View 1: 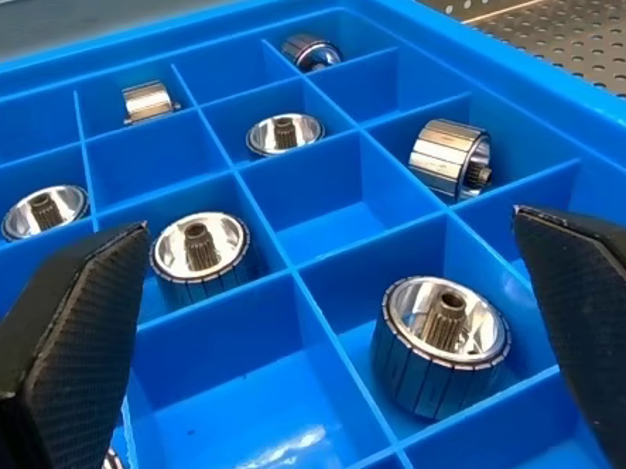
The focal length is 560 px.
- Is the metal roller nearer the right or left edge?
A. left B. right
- B.
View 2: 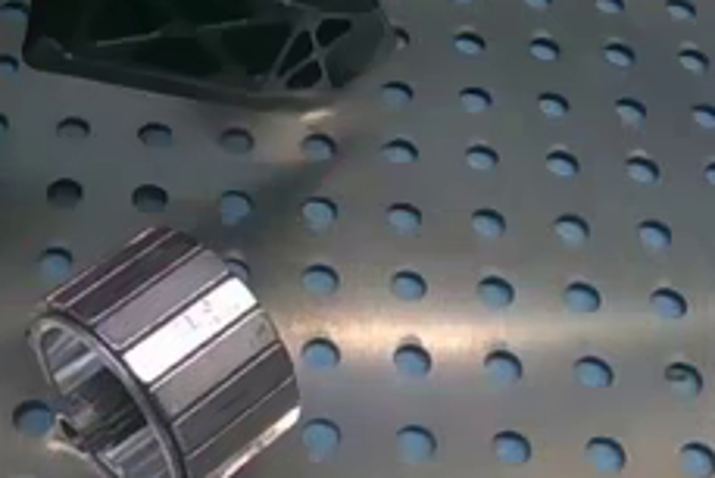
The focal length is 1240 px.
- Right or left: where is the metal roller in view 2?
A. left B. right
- A.
